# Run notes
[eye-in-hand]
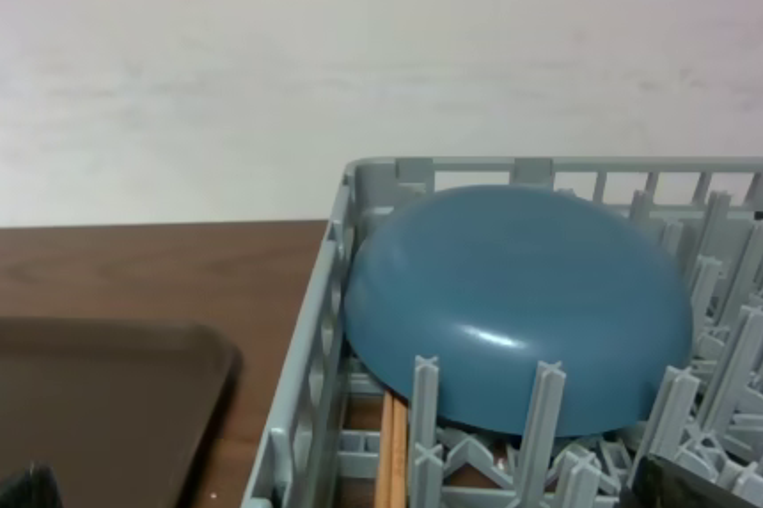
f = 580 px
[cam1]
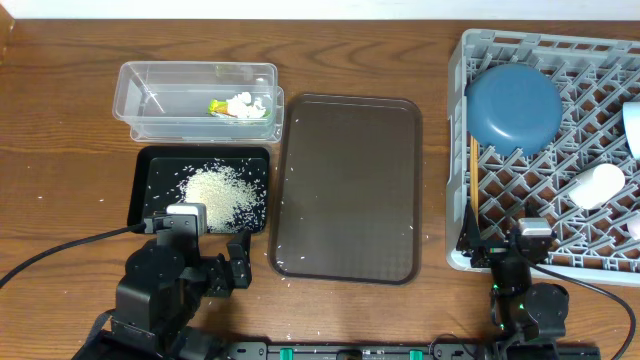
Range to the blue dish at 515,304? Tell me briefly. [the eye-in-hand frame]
That's 27.6 cm.
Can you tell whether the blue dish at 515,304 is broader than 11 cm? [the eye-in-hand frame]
Yes.
